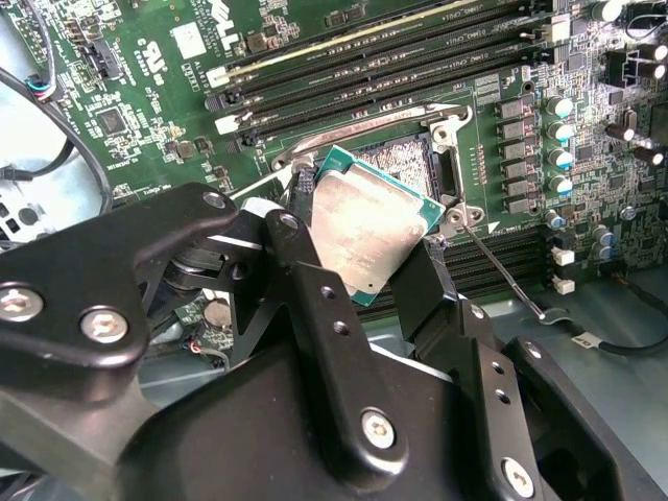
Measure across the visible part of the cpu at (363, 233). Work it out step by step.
Real size ≈ 4.0 cm
Edges: (312, 204), (406, 257)
Size in the image = √((406 - 312)² + (257 - 204)²) = 108 px
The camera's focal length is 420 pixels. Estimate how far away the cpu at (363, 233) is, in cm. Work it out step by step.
Distance = focal length × real size / size in the image = 420 × 4.0 / 108 = 15.6 cm
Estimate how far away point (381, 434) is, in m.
0.064
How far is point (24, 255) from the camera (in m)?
0.067
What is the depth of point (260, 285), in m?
0.118
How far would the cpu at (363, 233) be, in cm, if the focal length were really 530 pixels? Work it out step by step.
Distance = focal length × real size / size in the image = 530 × 4.0 / 108 = 19.6 cm
